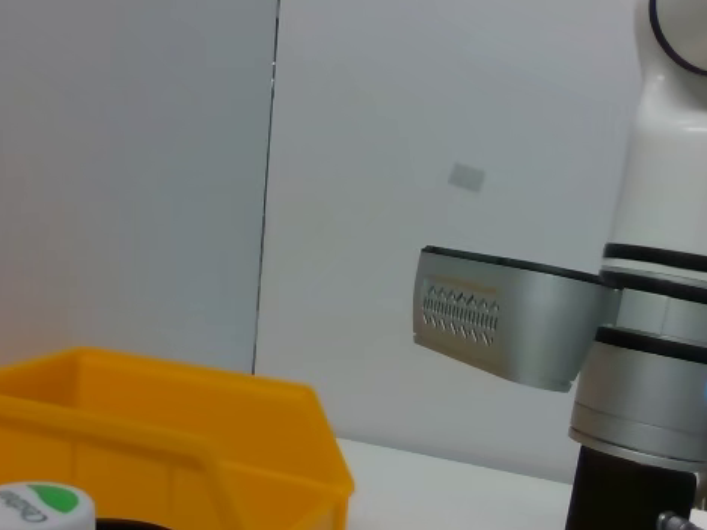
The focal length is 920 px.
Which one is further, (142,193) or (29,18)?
(142,193)

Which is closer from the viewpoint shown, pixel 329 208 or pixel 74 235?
pixel 74 235

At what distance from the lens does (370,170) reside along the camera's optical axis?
0.87m

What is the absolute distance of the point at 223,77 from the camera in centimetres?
79.9

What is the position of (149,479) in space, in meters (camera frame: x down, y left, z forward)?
(0.114, 0.108, 0.480)

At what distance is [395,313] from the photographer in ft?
2.86

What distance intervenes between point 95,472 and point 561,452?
1.576ft

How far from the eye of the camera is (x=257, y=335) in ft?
3.01

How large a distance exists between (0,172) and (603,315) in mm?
362

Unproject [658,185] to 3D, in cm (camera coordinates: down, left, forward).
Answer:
(-3.4, -13.2, 41.3)

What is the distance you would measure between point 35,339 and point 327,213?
1.163 feet

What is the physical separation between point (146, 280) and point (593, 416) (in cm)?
41.1

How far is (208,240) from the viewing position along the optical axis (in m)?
0.81

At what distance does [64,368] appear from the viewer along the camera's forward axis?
61.8 centimetres

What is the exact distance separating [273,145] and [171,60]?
19.1 cm

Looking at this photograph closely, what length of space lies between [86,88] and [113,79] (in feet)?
0.11

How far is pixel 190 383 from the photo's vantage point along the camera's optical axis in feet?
1.99

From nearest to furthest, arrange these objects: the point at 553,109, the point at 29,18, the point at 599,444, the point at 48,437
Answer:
the point at 599,444, the point at 48,437, the point at 29,18, the point at 553,109

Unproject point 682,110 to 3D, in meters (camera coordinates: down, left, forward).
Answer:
(-0.068, -0.143, 0.417)

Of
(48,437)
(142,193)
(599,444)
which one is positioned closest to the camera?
(599,444)

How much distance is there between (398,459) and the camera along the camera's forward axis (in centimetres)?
84.2

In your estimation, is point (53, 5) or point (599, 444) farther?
point (53, 5)

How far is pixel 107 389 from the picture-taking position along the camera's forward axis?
62.9 centimetres
